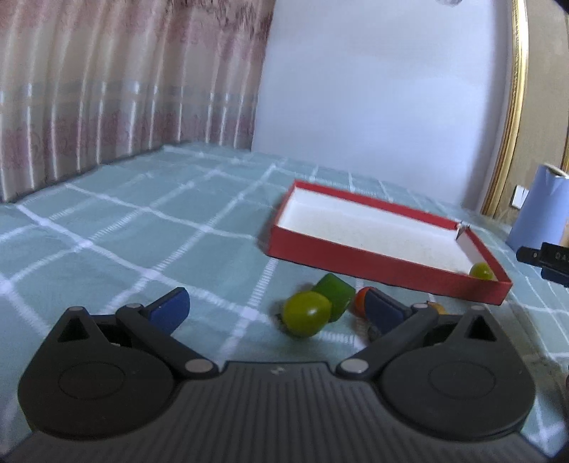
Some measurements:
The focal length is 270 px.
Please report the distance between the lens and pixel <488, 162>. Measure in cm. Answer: Estimated at 87.9cm.
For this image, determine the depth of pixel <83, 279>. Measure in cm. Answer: Somewhere near 17.7cm.
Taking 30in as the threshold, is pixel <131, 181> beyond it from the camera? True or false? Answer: false
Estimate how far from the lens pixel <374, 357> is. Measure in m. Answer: It's 0.064m away.
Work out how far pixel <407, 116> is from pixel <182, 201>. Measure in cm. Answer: Straight line: 106.3cm.
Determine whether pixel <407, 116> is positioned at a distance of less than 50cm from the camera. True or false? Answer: false
